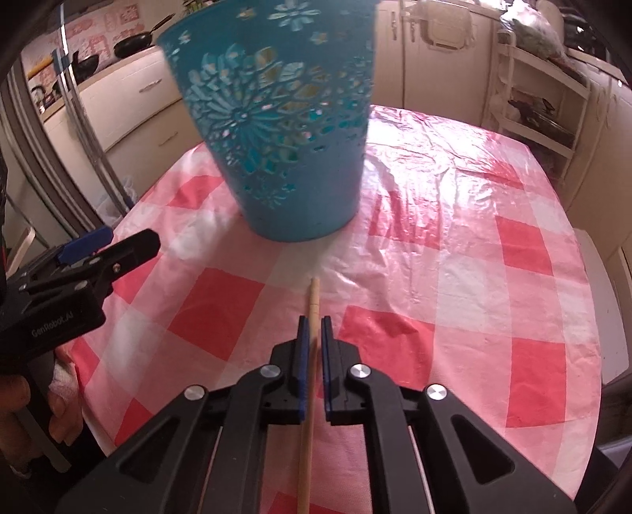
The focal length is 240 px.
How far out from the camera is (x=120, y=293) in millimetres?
164

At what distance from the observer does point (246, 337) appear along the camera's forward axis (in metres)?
0.134

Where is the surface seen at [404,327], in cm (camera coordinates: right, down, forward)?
(4.9, 3.5, 12.6)

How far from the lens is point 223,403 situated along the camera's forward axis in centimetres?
6.8

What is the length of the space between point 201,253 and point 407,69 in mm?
1063

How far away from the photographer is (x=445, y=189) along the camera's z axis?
19.1cm

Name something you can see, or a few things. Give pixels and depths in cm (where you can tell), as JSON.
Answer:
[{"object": "checked counter", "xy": [454, 277], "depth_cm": 14.0}, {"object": "wooden stick", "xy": [312, 316]}, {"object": "blue basket", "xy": [276, 138], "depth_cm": 10.5}]

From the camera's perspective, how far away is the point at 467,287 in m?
0.134

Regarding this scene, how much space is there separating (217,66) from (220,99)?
0.018 metres

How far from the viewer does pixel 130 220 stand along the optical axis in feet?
0.749

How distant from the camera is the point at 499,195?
18.1 cm

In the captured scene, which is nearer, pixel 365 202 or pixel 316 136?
pixel 316 136

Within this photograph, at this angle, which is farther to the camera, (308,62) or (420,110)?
(420,110)

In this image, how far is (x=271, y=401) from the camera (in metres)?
0.068

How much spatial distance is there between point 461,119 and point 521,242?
0.996 meters

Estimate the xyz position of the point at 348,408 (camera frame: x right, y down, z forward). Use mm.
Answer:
(10, 45, 66)

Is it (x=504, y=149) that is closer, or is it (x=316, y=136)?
(x=316, y=136)

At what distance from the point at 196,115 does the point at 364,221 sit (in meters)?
0.136
